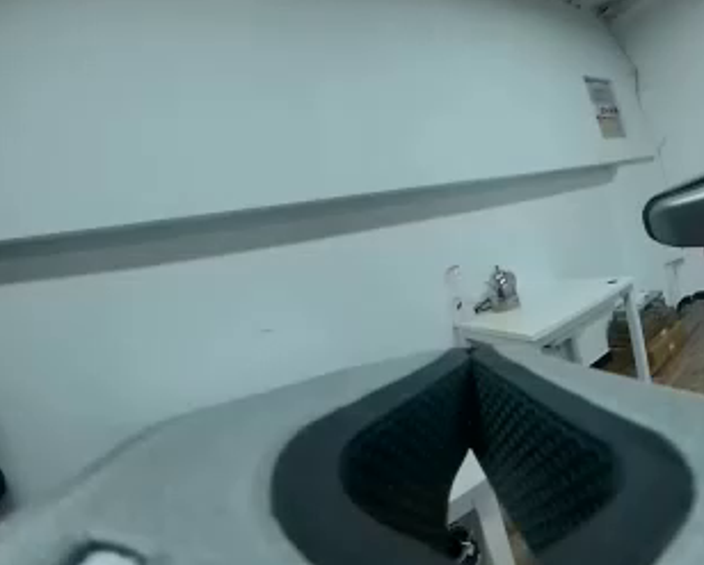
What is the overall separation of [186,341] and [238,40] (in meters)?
1.404

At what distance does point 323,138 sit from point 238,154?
1.282 feet

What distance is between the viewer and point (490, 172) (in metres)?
1.800

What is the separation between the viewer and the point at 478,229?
1930mm

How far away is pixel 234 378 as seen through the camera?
1.640m

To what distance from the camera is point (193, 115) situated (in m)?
1.457

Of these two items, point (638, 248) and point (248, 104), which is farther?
point (638, 248)

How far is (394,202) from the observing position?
1809 millimetres

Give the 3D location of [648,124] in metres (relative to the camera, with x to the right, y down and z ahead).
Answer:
(2.884, -1.476, 2.318)

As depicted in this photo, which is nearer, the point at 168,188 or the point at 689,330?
the point at 168,188

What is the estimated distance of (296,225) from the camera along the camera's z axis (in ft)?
5.575

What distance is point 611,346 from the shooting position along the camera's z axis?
220.1cm

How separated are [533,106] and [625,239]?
4.714 ft

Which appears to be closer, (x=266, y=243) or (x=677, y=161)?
(x=266, y=243)

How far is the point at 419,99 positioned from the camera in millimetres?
1709

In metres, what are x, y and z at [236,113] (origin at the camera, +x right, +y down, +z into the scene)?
(-0.562, -0.727, 1.498)

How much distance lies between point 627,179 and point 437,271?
2135 mm

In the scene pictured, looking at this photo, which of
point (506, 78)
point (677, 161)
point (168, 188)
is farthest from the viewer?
point (677, 161)

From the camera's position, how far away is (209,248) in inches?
63.69

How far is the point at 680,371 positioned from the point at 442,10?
296.2cm

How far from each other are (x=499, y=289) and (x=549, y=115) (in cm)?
135.1

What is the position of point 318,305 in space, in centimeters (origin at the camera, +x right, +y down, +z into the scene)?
(-15.6, 10.8, 172.6)

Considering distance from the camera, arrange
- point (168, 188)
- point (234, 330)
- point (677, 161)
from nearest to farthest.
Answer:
point (168, 188), point (234, 330), point (677, 161)
